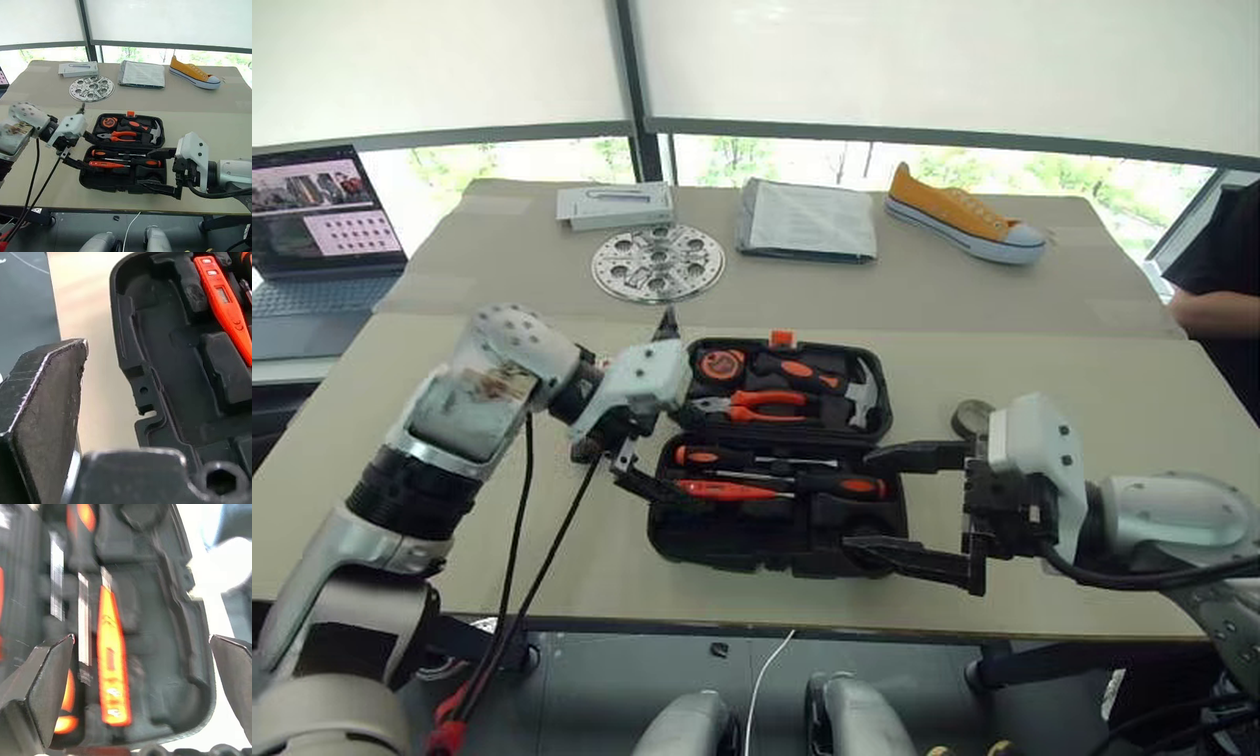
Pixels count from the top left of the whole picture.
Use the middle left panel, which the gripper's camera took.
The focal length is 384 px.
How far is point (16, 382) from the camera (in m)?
0.07
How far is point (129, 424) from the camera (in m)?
0.23
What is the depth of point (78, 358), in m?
0.10
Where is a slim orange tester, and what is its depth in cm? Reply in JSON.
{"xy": [222, 299], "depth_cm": 26.3}
